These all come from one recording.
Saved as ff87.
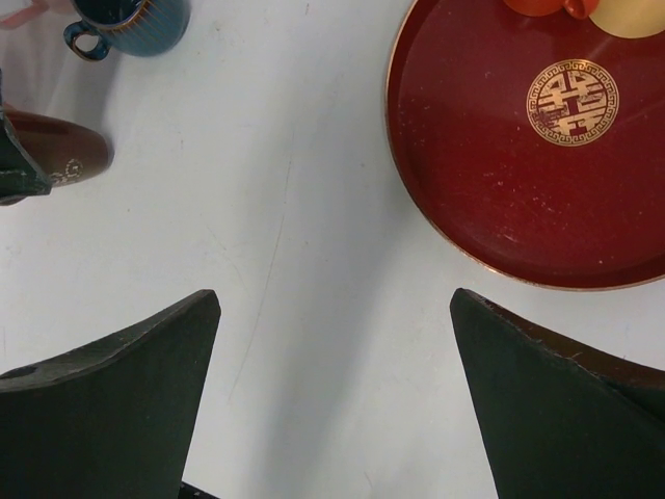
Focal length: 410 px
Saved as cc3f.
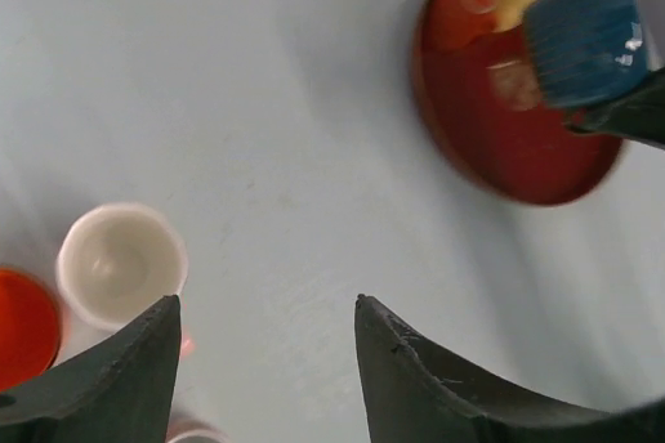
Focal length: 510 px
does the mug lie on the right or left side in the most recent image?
right

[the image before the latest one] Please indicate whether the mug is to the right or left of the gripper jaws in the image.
left

